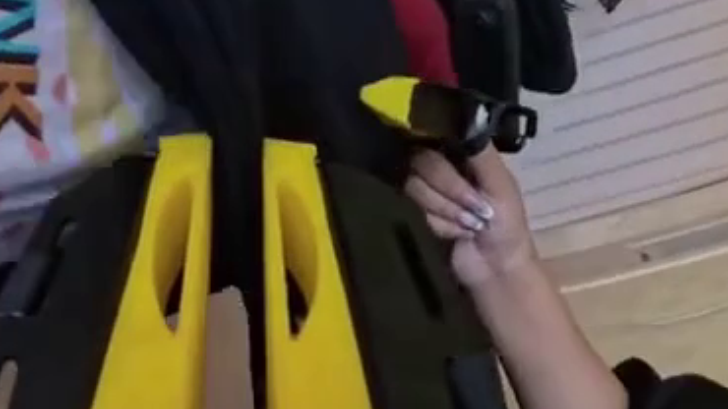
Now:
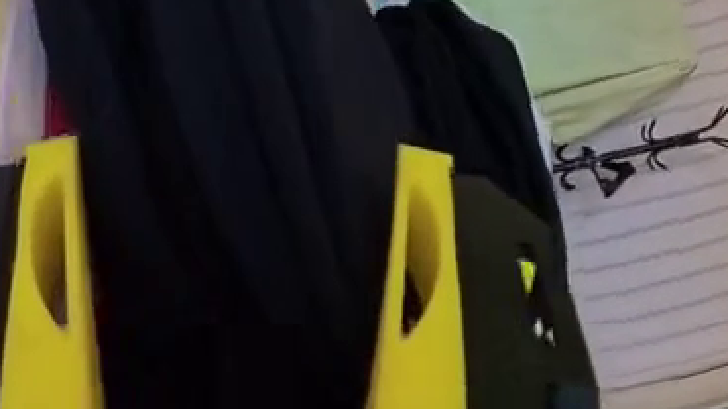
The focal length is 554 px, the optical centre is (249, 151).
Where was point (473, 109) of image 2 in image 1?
out of view
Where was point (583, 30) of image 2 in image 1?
out of view
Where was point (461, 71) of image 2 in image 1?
out of view
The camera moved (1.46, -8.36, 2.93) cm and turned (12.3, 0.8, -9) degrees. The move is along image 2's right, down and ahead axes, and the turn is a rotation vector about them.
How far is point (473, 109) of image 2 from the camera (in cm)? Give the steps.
In image 1: out of view, so can't triangulate
Estimated depth ≈ 59.7 cm
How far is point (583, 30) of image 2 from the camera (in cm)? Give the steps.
In image 1: out of view, so can't triangulate
Estimated depth ≈ 202.0 cm
